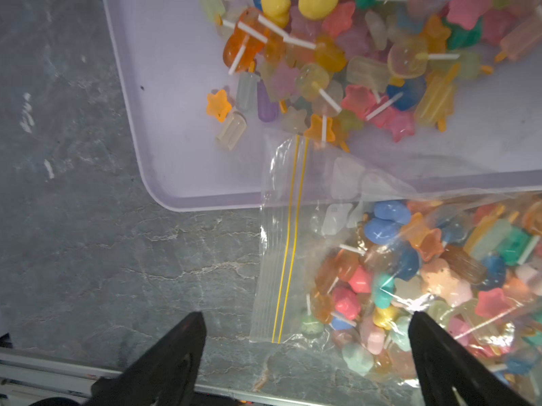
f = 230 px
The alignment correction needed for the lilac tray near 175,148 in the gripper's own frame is 4.6 in left and 1.4 in up.
